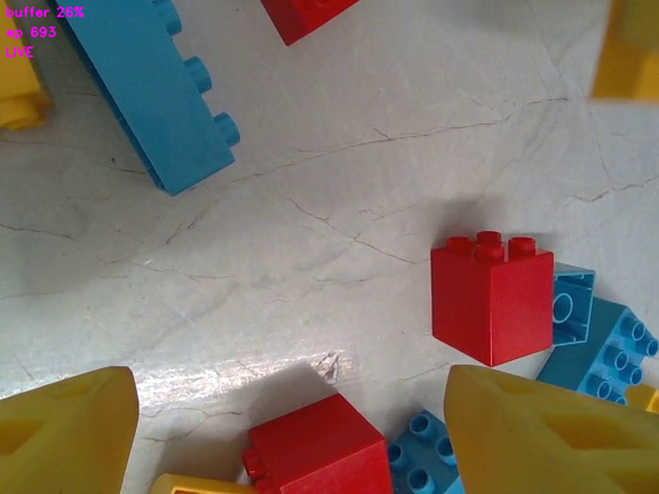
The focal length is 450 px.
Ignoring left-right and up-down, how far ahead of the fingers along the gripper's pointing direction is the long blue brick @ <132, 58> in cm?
about 4.3 centimeters

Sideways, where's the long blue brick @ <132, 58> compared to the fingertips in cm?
left: 3.7 centimeters

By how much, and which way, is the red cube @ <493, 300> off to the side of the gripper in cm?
right: 7.2 centimeters

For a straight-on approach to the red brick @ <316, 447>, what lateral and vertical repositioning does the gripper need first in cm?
right: 0.9 centimeters and down: 6.0 centimeters

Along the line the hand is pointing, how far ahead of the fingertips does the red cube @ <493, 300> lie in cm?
about 6.1 centimeters

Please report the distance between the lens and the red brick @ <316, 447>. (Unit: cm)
about 14.8 centimeters

